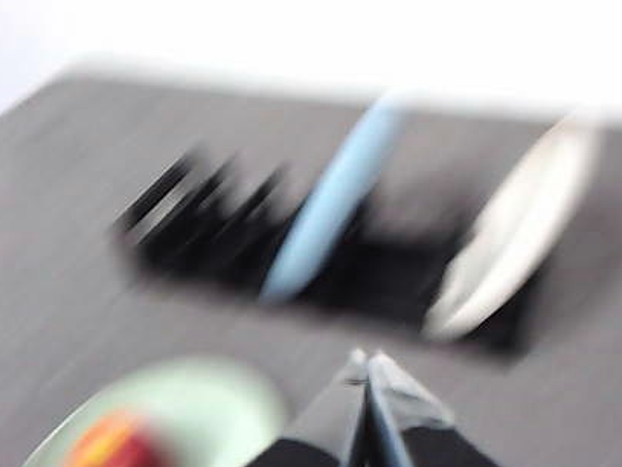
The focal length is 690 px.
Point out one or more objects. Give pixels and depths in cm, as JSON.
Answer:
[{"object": "apple", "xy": [112, 461], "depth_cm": 47.4}, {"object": "plate", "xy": [197, 418], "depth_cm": 56.5}, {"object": "rack", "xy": [218, 229], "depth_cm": 70.5}]

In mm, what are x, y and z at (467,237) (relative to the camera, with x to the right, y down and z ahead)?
(140, 3, 606)

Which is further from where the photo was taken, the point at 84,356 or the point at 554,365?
the point at 84,356

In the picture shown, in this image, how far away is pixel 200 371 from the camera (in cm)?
60.8

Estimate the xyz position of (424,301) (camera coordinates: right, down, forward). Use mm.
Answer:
(102, 61, 608)

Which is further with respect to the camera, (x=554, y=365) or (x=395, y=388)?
(x=554, y=365)

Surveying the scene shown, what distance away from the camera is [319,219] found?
549mm

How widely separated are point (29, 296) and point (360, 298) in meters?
0.342

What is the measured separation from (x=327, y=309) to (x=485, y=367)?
0.517 feet

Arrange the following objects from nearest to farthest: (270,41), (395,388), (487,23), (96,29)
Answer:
1. (395,388)
2. (487,23)
3. (270,41)
4. (96,29)

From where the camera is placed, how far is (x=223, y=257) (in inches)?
27.57

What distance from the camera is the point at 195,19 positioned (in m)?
0.991

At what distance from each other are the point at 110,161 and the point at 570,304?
0.592 m

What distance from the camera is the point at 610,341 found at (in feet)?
1.836

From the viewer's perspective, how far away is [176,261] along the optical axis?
0.715m

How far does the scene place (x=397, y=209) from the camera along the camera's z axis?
2.401 feet

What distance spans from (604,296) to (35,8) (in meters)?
0.918

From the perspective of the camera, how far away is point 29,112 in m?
1.032
